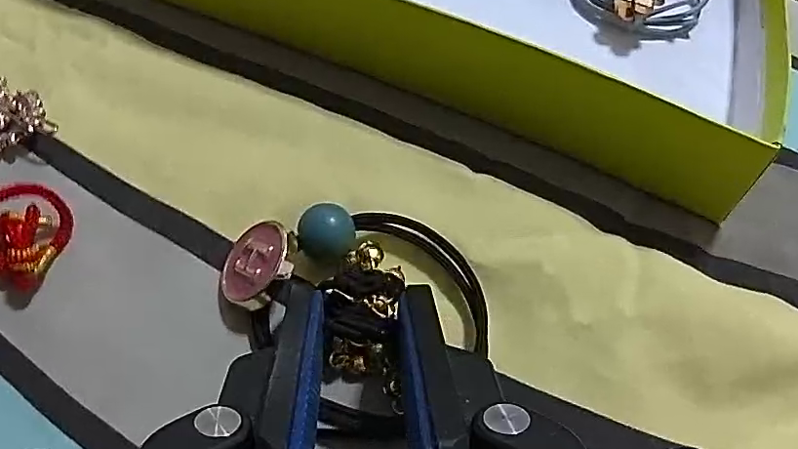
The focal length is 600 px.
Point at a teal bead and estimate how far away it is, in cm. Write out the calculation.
Position in the image: (323, 228)
Endpoints: (297, 232), (356, 232)
Apparent span = 356 - 297 = 59 px
True span ≈ 1.3 cm
Distance = focal length * true span / apparent span = 600 * 1.3 / 59 = 13.2 cm
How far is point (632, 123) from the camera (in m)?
0.131
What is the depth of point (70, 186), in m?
0.148
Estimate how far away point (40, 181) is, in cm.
14.9
